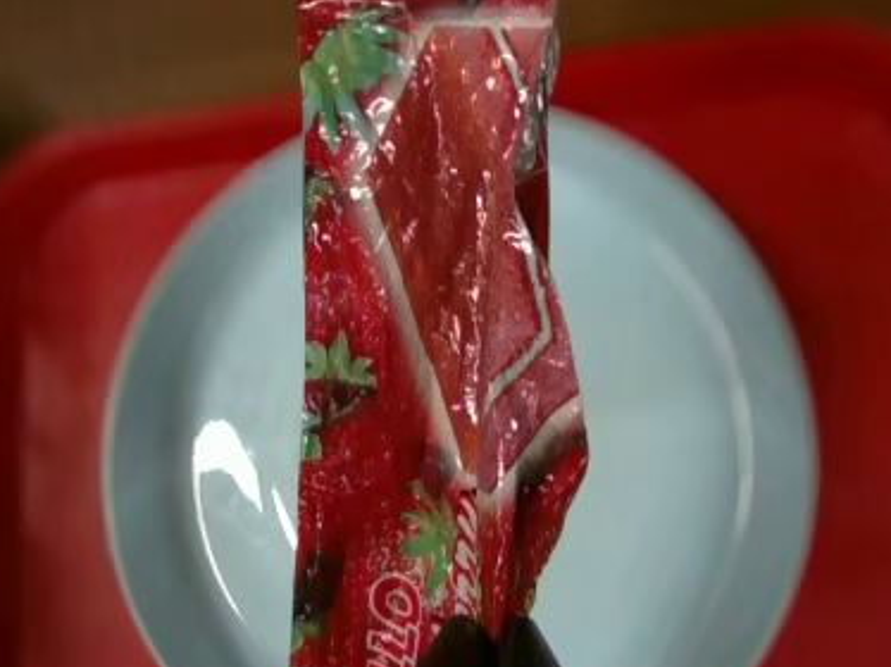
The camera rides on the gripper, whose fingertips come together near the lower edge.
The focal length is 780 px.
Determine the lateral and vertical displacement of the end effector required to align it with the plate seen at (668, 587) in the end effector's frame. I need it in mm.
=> right by 45, down by 60
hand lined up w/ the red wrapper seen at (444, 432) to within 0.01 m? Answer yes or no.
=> No
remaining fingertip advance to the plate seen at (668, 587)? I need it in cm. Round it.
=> 8
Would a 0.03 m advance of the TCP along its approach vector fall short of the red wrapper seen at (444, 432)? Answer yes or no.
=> No
